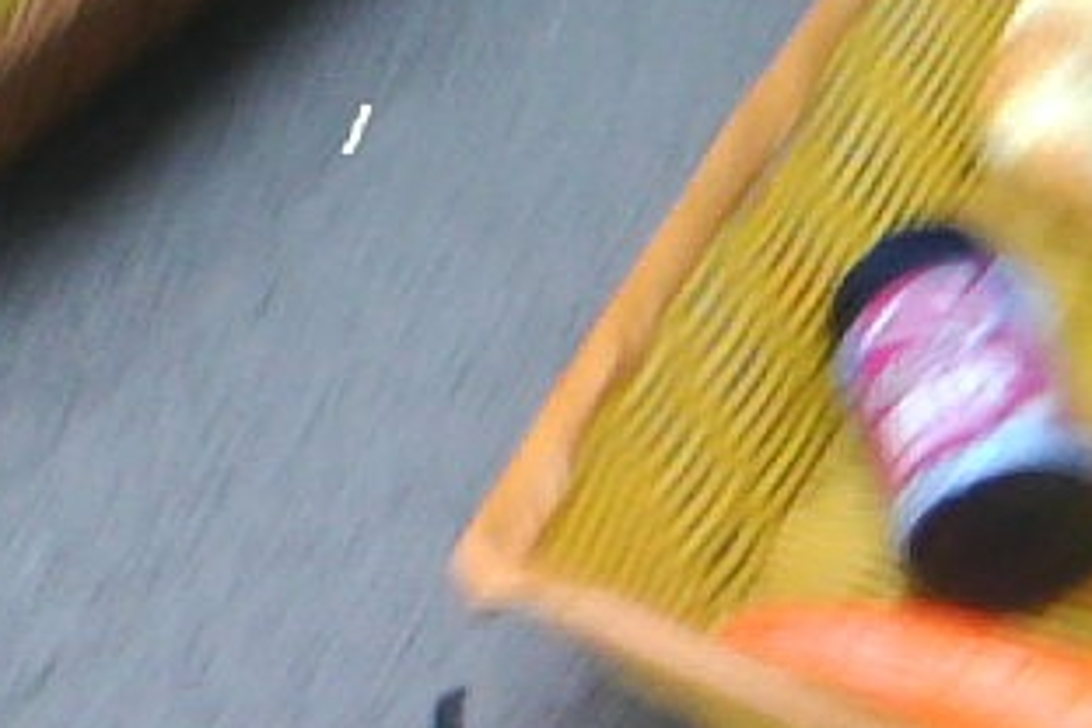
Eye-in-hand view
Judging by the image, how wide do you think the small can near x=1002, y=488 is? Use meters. 0.040 m
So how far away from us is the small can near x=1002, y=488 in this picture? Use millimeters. 349 mm
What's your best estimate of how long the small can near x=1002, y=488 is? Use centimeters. 8.8 cm
